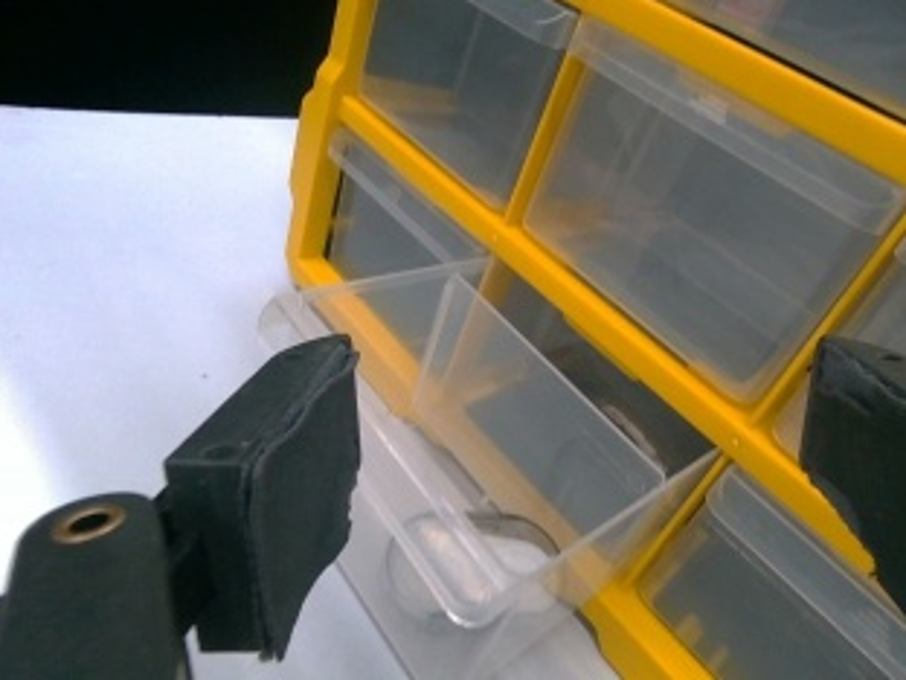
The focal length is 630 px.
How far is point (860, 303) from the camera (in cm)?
17.5
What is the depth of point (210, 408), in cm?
28.2
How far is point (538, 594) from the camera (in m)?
0.173
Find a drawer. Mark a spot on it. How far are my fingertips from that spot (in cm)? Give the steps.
Where the fingertips would meet: pixel (576, 379), depth ~ 11.2 cm
Drawer: pixel (707, 213), depth ~ 20.2 cm
Forward = object depth - fingertip depth = 20.2 - 11.2 = 9.0 cm
Right of the fingertips ~ 4.9 cm
Down from the fingertips ~ -4.7 cm
Distance = sqrt(forward**2 + right**2 + down**2) = sqrt(9.0**2 + 4.9**2 + (-4.7)**2) = 11.3 cm
